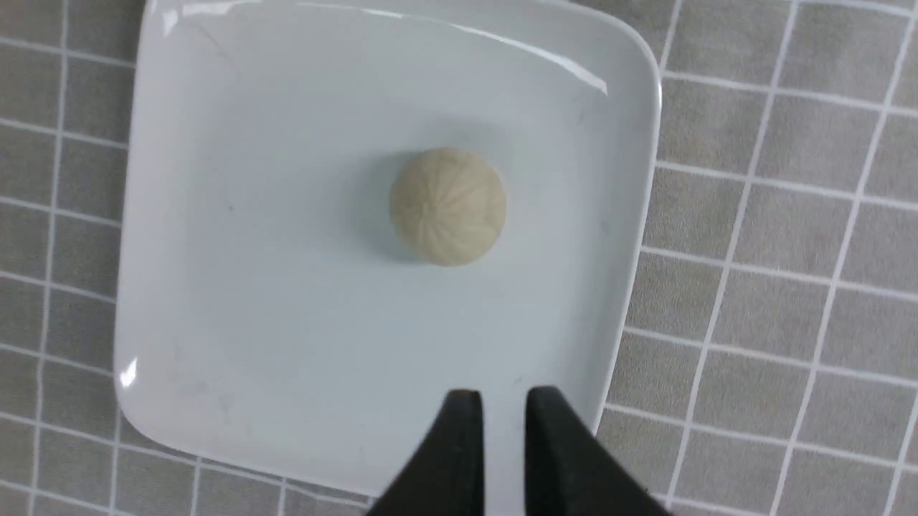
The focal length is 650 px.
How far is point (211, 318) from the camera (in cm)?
33.9
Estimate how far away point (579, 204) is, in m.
0.302
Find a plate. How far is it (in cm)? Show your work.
Pixel: (503, 401)
Edge pixels: (120, 258), (637, 258)
Apparent size = 637 − 120 = 517 px
Physical size ≈ 25.6 cm
Distance = focal length × physical size ÷ apparent size = 650 × 25.6 ÷ 517 = 32.2 cm
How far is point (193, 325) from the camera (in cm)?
34.1
